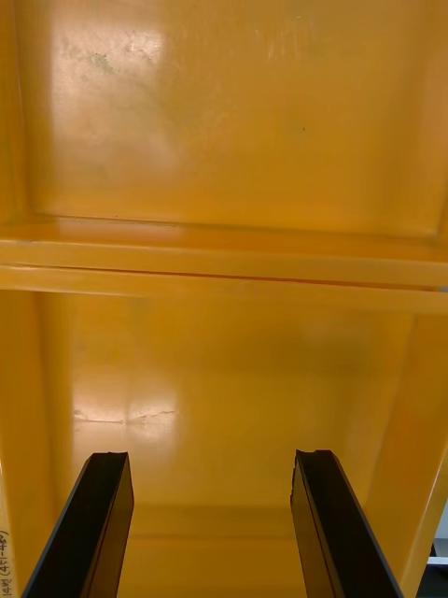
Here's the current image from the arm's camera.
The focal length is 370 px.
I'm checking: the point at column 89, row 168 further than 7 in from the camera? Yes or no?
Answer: Yes
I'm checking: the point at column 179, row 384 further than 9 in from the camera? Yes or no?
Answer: Yes
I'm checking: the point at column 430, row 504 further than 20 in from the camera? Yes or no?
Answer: No
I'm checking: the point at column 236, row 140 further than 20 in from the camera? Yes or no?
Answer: No
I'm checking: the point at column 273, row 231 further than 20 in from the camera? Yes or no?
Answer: No
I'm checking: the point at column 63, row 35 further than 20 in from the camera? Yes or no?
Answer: No
